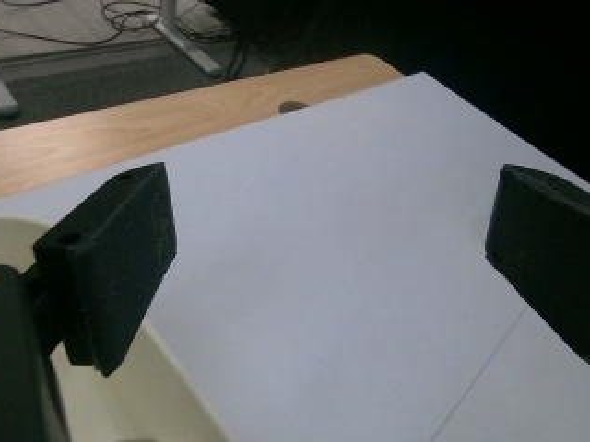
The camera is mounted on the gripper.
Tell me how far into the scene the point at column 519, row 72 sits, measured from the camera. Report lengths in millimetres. ~1010 mm
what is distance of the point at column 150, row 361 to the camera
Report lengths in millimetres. ~155 mm
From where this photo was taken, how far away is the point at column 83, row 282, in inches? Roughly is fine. ~3 in
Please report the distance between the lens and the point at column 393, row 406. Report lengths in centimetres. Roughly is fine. ~25 cm
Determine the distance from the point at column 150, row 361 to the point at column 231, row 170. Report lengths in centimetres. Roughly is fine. ~22 cm
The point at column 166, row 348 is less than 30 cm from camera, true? Yes
